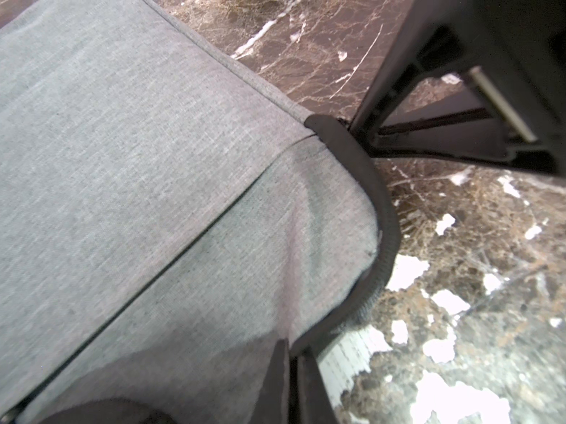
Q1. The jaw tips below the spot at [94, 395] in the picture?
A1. no

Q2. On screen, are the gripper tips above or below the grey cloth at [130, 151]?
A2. below

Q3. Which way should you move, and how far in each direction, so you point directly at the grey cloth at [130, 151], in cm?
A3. left: 8.2, up: 5.9

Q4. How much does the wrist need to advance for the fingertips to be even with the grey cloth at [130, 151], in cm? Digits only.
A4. 6.0

